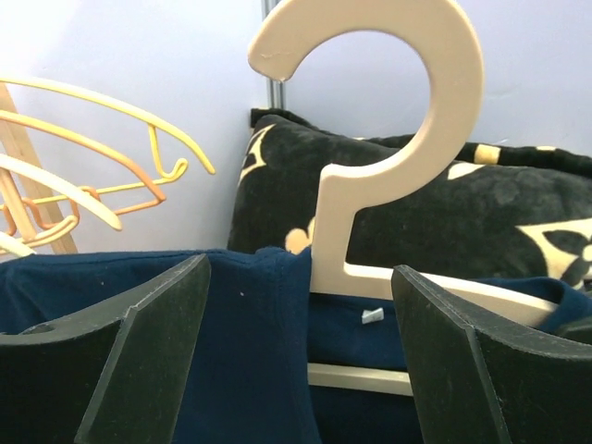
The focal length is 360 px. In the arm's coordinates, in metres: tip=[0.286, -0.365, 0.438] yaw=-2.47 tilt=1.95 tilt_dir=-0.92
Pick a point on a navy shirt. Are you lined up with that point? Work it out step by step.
Navy shirt: at (250, 395)
Where the gripper would land if lowered straight down: (303, 343)
Gap right in the image ≈ -0.029 m
Gap up in the image ≈ 0.002 m
Image right, in the arm's axes = (cos(yaw), sin(yaw)) = (cos(-2.47), sin(-2.47)) = (-0.783, -0.622)
Image up, in the arm's axes = (-sin(yaw), cos(yaw)) = (0.622, -0.783)
Move = gap right × image right + gap up × image up = -0.029 × (-0.783, -0.622) + 0.002 × (0.622, -0.783) = (0.024, 0.016) m
Target = tip + move = (0.286, -0.365) + (0.024, 0.016) = (0.310, -0.349) m
Length of the move = √(0.024² + 0.016²) = 0.029 m
Lined up (within 0.02 m)? 0.029 ≥ 0.02, so no
